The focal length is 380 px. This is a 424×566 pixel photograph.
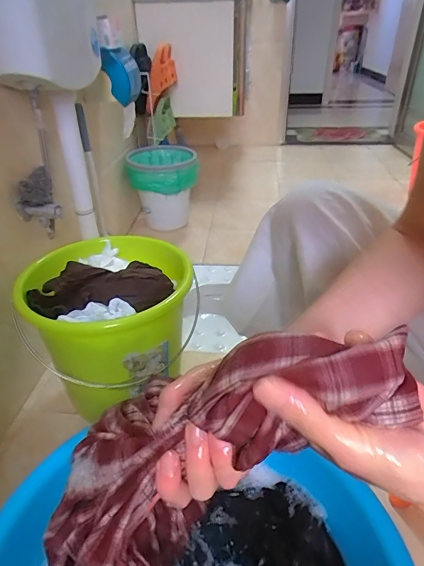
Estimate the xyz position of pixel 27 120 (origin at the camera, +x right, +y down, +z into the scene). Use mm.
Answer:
(-383, -336, 781)

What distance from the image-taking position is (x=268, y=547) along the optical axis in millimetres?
516

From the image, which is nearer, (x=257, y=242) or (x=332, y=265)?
(x=332, y=265)

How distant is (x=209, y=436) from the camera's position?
0.24 m

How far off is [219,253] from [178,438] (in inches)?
44.04

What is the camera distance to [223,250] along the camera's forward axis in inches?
53.80

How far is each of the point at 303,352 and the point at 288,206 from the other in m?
0.34

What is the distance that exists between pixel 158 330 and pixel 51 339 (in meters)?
0.17

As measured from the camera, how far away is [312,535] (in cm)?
52.0

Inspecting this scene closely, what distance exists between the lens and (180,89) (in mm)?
1616

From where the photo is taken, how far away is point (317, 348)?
0.694 ft

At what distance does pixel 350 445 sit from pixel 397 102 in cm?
260.9

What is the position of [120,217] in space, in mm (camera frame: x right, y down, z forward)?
(-341, -243, 1409)

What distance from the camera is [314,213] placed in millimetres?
479

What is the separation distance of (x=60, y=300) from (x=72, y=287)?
3.0 centimetres

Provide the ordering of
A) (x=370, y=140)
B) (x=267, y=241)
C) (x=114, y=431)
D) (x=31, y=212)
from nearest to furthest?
(x=114, y=431), (x=267, y=241), (x=31, y=212), (x=370, y=140)

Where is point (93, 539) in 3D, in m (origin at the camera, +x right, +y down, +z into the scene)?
(-0.079, 0.171, 0.252)

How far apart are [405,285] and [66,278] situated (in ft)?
1.79

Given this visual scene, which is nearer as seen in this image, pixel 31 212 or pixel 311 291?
pixel 311 291

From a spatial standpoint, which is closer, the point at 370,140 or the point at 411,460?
the point at 411,460

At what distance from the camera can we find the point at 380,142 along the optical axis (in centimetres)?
239.1

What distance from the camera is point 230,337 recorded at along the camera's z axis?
3.259 ft

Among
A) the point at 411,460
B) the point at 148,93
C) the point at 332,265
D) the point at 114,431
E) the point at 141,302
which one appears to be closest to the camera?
the point at 411,460
